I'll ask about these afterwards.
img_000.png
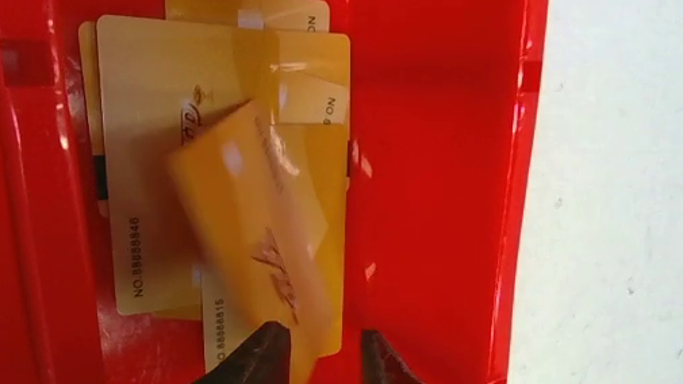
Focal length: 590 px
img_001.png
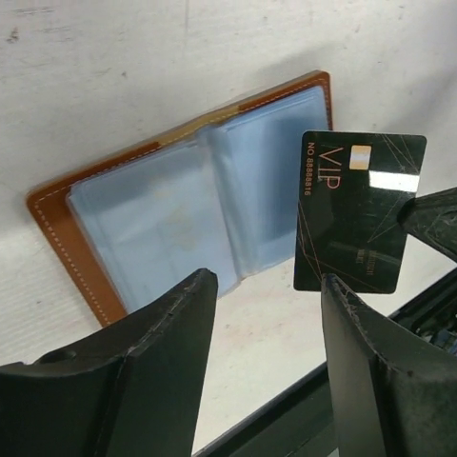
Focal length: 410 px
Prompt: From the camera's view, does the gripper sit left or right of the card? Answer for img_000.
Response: Right.

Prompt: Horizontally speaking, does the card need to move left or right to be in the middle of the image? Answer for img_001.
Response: Left.

